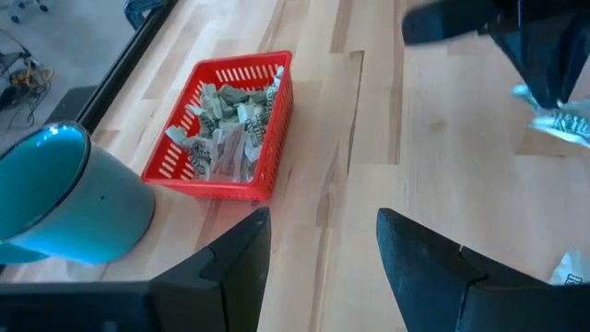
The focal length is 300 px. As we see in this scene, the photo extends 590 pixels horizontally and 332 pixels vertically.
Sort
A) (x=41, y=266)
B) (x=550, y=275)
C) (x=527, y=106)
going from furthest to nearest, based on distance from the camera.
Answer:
1. (x=41, y=266)
2. (x=527, y=106)
3. (x=550, y=275)

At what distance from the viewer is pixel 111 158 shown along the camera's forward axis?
270 mm

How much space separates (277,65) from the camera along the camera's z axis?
0.304m

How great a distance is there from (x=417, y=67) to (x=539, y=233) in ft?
0.623

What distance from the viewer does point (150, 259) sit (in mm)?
279

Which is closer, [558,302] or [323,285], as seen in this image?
[558,302]

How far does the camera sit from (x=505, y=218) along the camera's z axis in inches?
8.48

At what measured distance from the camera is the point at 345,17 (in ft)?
1.281

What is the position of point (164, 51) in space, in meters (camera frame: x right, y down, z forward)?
(-0.211, -0.186, 0.470)

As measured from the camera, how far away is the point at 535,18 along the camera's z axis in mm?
185

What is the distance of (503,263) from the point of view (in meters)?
0.202

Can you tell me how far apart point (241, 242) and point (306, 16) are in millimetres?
412

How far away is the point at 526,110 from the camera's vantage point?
0.254 metres

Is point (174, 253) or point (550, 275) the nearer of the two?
point (550, 275)

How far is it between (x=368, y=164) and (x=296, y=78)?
14.8 centimetres

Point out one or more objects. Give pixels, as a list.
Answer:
- red basket (231, 120)

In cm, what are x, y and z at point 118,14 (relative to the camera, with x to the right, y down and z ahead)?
(-163.9, -141.5, 270.3)

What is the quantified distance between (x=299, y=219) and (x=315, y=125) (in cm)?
10.3
